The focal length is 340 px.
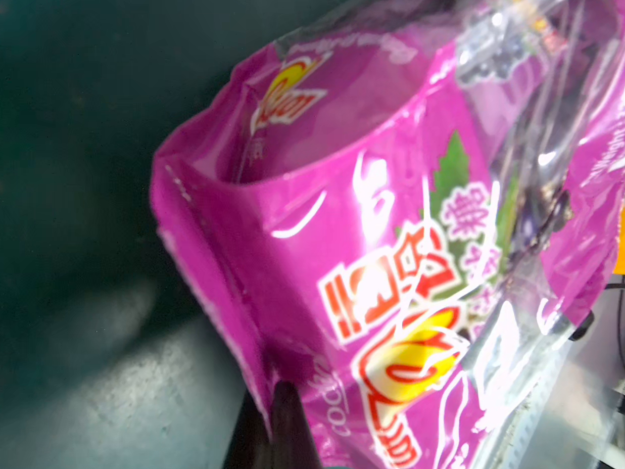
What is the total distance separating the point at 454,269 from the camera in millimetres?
82

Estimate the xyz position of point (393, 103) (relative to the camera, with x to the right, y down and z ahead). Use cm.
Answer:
(1.4, -2.3, 6.3)

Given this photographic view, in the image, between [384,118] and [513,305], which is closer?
[384,118]

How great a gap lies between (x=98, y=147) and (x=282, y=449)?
0.256ft

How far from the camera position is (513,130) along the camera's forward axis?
83 mm

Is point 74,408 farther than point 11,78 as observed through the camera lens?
Yes

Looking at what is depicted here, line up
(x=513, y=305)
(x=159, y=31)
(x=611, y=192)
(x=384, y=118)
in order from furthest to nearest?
(x=611, y=192)
(x=513, y=305)
(x=159, y=31)
(x=384, y=118)

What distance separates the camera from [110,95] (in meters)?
0.078

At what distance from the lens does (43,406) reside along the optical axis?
8.4 centimetres

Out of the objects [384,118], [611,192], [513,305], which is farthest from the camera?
[611,192]

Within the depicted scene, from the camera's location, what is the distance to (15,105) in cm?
6.7

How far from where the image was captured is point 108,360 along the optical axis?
3.63 inches

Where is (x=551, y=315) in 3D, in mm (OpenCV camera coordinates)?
(84, 26, 134)

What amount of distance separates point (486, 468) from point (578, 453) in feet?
1.075

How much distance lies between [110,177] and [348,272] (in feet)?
0.211

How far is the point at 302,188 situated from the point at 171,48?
0.194ft

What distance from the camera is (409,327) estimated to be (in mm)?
81

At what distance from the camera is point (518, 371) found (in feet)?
0.417

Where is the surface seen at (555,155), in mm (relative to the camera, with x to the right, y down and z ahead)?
(65, -21, 100)

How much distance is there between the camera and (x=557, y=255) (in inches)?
4.92

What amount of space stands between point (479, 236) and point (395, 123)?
0.119 feet

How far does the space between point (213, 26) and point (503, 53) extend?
7.3 centimetres

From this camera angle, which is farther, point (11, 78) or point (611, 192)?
point (611, 192)
